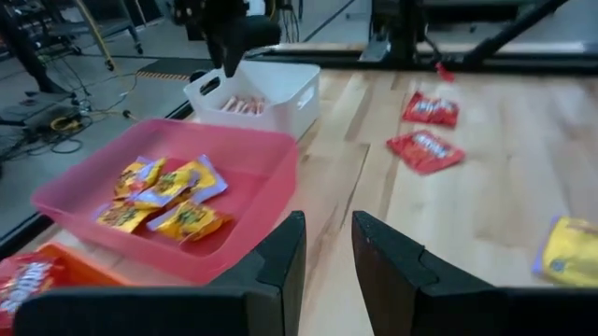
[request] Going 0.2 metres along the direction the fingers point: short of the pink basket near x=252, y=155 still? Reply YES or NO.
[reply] YES
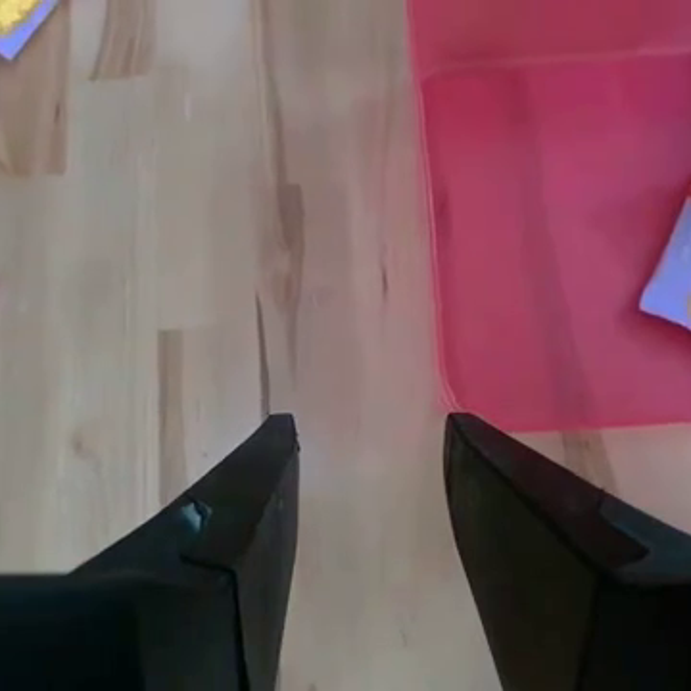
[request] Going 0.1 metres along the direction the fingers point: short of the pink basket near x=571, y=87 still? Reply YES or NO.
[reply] YES
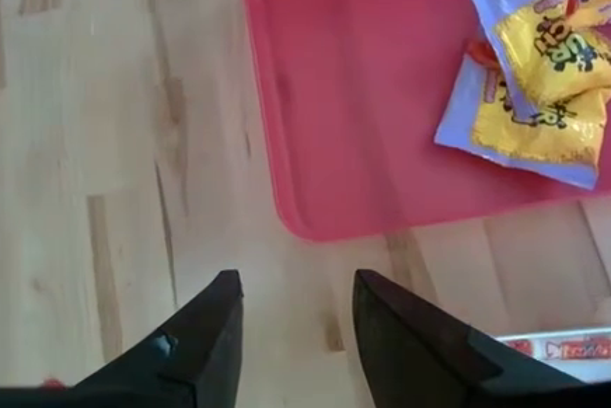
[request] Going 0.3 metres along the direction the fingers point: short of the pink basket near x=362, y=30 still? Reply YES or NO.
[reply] NO
